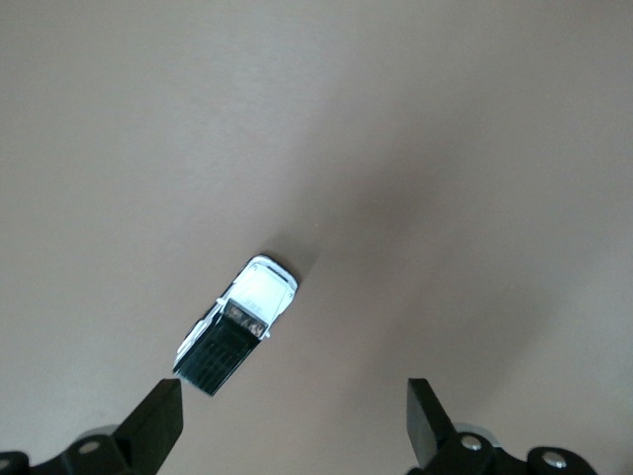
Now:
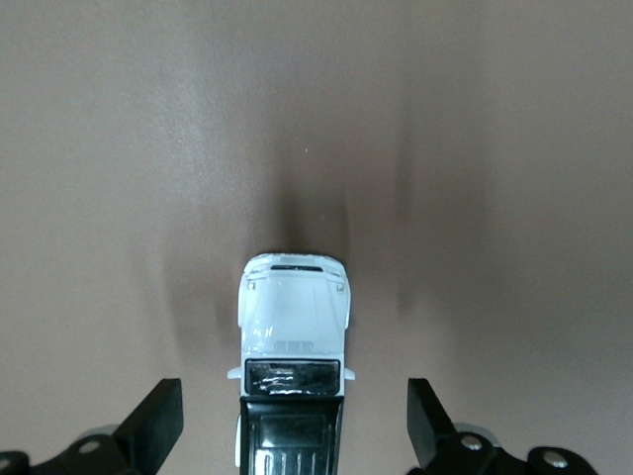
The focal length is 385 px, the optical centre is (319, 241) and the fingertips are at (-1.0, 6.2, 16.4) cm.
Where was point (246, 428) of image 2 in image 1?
[211, 328]
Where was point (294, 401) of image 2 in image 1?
[239, 328]
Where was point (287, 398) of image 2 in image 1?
[237, 326]
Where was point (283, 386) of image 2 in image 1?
[238, 319]
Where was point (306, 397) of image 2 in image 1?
[245, 330]
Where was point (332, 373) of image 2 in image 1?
[261, 328]
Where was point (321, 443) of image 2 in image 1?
[238, 354]
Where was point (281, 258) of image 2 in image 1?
[273, 265]
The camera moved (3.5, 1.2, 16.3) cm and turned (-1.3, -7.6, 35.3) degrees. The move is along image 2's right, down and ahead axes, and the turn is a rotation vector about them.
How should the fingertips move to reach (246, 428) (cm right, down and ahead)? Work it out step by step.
In image 1: (211, 328)
Lens distortion: small
Corrected for the turn = (211, 328) rotated by (1.3, 7.6, -35.3) degrees = (327, 348)
Disparity in x = 327 - 246 = 81 px
Pixels from centre = 327 - 319 = 8 px
Depth = (focal length * move right - pixels from centre * move ahead) / disparity = (385 * 3.5 - 8 * 16.3) / 81 = (1347.5 - 130.4) / 81 = 1217.1 / 81 = 15.0 cm
Right of the camera = (x - centre x) * depth / focal length = (246 - 319) * 15.0 / 385 = -2.8 cm
Down from the camera = (y - centre y) * depth / focal length = (428 - 241) * 15.0 / 385 = 7.3 cm
Offset = (right, down, depth) - fingertips = (-2.8, 7.3, 15.0) - (-1.0, 6.2, 16.4) = (-1.8, 1.1, -1.4) cm
Between the fingers? maybe
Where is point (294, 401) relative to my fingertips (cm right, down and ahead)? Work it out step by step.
In image 1: (239, 328)
Lens distortion: small
Corrected for the turn = (239, 328) rotated by (1.3, 7.6, -35.3) degrees = (349, 333)
Disparity in y = 333 - 401 = -68 px
Pixels from centre = 333 - 241 = 92 px
Depth = (focal length * move down - pixels from centre * move ahead) / disparity = (385 * 1.2 - 92 * 16.3) / (-68) = (462 - 1499.6) / (-68) = -1037.6 / (-68) = 15.3 cm
Right of the camera = (x - centre x) * depth / focal length = (294 - 319) * 15.3 / 385 = -1.0 cm
Down from the camera = (y - centre y) * depth / focal length = (401 - 241) * 15.3 / 385 = 6.4 cm
Offset = (right, down, depth) - fingertips = (-1.0, 6.4, 15.3) - (-1.0, 6.2, 16.4) = (0.0, 0.2, -1.1) cm
Between the fingers? yes
